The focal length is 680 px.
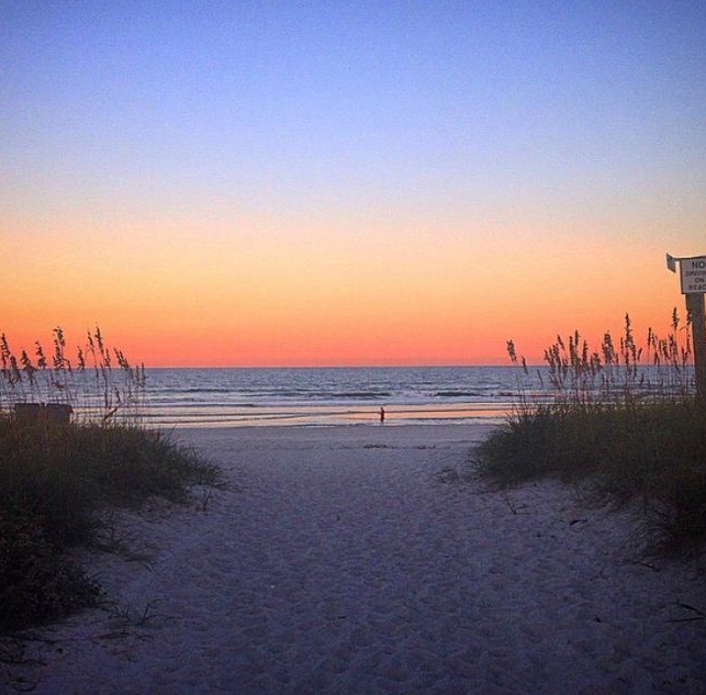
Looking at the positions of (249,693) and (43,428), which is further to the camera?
(43,428)

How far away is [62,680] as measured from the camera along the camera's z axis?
443cm

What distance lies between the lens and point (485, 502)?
31.2 feet

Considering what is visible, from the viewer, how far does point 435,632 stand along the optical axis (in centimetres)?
546

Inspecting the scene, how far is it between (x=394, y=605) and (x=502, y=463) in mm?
4863

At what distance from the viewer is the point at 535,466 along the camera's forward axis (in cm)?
982

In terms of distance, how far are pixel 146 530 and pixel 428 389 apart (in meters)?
52.2

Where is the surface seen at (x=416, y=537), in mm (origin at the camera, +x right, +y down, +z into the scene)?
(769, 2299, 8225)

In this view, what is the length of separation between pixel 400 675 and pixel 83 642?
7.57 feet

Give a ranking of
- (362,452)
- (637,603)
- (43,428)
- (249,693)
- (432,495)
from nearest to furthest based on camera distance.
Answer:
(249,693)
(637,603)
(43,428)
(432,495)
(362,452)

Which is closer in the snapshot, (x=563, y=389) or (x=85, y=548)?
(x=85, y=548)

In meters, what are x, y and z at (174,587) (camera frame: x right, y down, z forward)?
(-1.70, 2.29, 6.46)

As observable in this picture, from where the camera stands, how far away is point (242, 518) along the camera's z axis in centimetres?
929

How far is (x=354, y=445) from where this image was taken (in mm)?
18142

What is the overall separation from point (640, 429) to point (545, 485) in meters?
1.52

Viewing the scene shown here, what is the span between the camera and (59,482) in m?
6.69

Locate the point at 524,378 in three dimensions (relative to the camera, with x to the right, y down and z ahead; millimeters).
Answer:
(18905, 3435, 75267)

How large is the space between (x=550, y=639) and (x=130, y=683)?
3069 millimetres

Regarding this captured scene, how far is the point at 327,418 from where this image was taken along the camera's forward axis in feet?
99.3

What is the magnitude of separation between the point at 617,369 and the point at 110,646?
8426mm

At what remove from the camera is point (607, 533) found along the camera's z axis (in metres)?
7.05

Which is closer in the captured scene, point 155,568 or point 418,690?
point 418,690

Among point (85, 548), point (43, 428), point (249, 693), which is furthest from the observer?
point (43, 428)
